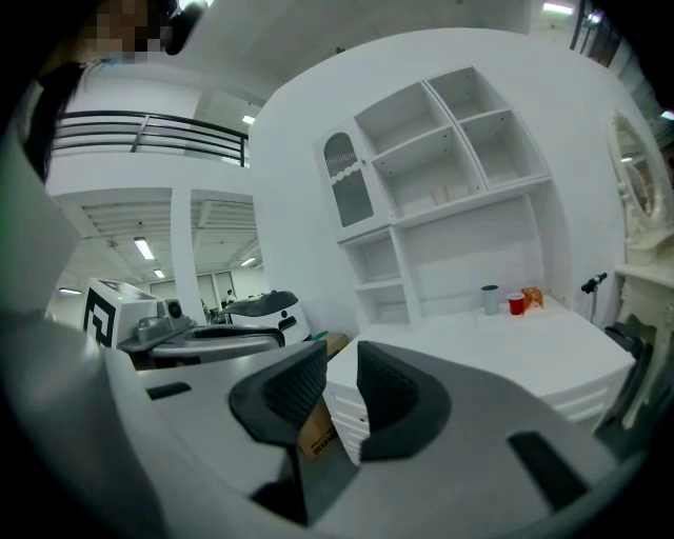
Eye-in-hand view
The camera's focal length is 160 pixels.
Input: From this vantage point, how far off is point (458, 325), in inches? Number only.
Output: 23.0
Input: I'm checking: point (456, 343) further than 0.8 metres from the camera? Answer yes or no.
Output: no
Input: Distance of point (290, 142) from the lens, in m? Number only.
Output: 1.323
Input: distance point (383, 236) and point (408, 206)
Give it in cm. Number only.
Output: 22.4
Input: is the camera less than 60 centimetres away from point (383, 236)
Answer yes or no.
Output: no
